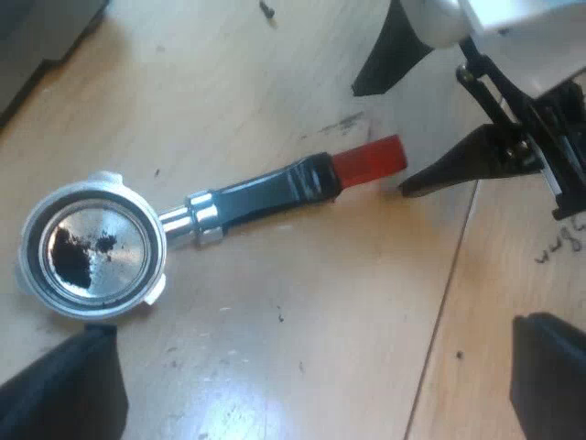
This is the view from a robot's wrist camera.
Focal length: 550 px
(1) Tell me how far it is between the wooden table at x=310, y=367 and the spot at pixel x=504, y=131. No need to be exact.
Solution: Roughly 0.15 metres.
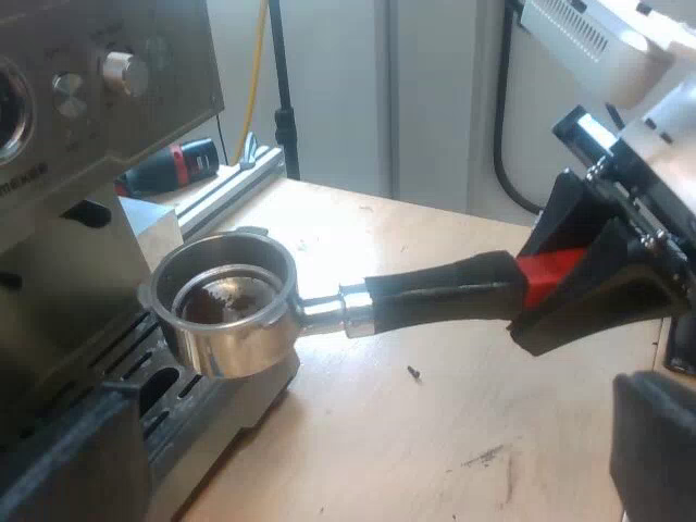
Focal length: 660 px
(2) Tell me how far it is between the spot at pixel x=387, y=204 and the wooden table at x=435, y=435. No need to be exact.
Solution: Roughly 0.34 metres.
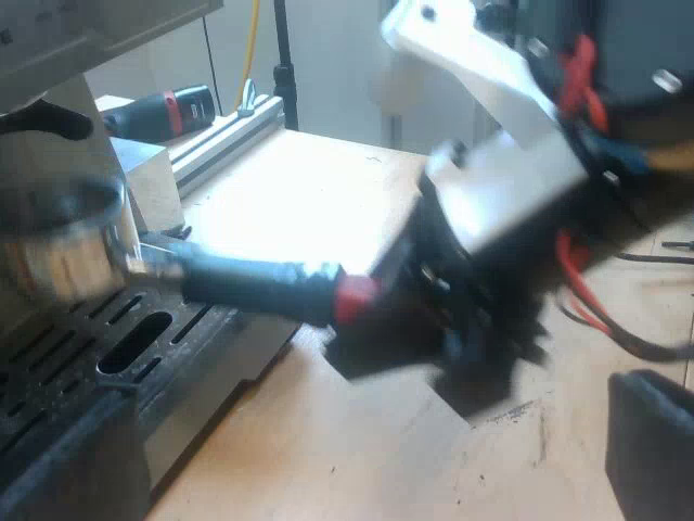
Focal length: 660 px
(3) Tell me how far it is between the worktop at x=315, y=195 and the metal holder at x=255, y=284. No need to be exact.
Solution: Roughly 0.35 metres.
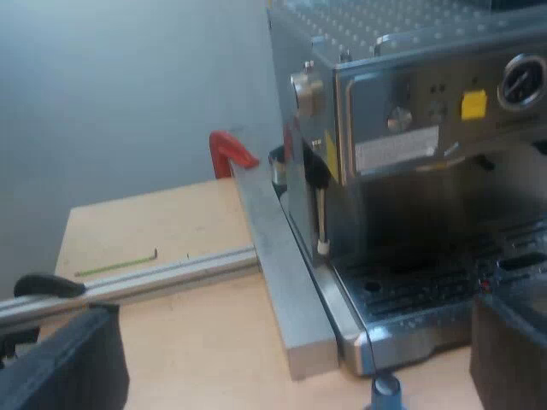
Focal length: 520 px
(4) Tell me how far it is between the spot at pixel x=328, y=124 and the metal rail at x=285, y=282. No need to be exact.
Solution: Roughly 0.23 metres.
